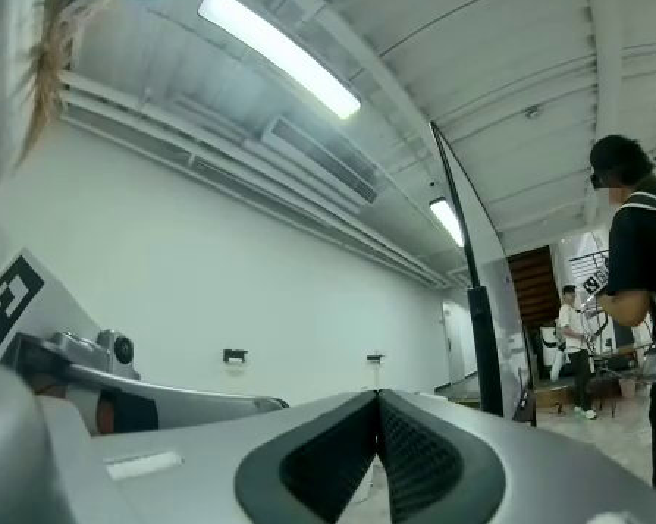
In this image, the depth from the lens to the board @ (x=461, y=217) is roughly 43 cm.
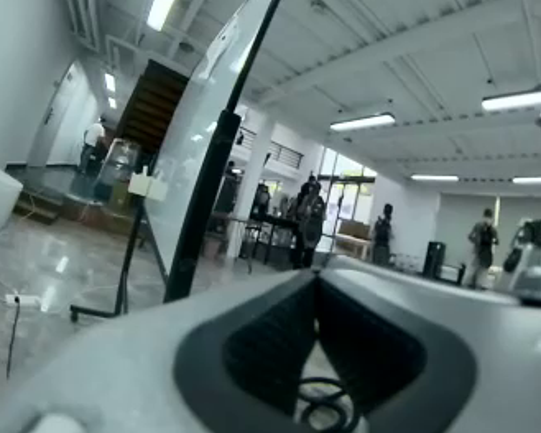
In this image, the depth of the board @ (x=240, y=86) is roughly 40 cm.
